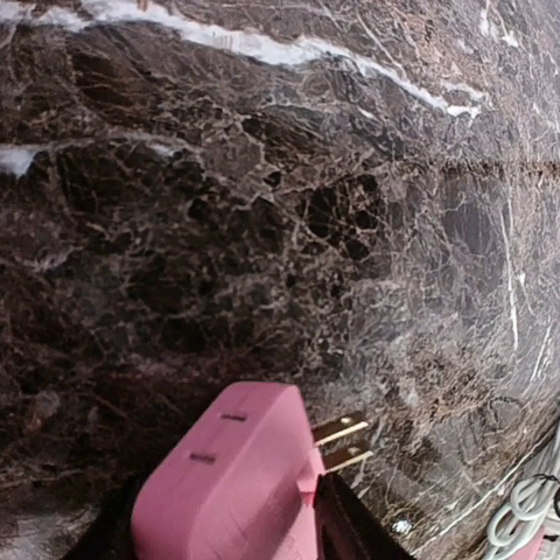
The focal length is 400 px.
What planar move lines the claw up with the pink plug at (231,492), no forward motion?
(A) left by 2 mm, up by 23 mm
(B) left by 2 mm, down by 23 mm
A
